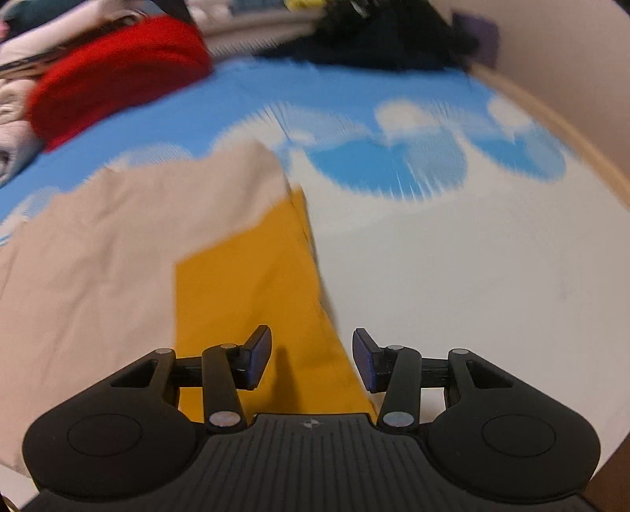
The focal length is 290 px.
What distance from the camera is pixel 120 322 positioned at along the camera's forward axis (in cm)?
23.8

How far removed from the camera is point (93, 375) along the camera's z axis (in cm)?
19.8

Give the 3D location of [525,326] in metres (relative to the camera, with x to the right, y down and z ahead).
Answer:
(0.211, 0.062, 0.233)

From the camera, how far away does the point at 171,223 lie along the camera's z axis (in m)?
0.293

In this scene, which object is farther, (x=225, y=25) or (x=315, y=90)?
(x=225, y=25)

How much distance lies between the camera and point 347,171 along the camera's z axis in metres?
0.384

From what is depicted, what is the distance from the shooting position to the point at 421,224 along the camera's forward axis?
12.57 inches

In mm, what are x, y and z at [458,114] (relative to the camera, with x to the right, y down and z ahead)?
(309, -320, 515)

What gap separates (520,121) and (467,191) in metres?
0.404

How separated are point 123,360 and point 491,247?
39.4cm

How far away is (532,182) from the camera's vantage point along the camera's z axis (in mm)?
372

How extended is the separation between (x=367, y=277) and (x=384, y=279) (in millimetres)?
16

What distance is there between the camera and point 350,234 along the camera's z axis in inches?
12.34

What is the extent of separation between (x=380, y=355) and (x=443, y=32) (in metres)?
0.962

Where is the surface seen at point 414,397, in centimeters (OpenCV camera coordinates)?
(2.5, 3.3, 6.5)

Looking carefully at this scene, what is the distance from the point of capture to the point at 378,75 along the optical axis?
0.662m

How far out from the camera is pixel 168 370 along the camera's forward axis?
7.6 centimetres

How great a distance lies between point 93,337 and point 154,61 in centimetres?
70.0

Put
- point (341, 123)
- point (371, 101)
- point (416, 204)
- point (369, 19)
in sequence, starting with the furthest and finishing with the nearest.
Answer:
point (369, 19) → point (371, 101) → point (341, 123) → point (416, 204)

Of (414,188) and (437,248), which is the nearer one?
(437,248)

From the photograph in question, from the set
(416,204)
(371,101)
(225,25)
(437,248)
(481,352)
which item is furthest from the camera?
(225,25)

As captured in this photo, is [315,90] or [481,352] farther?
[315,90]

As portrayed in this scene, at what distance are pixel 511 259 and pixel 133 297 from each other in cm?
40.9
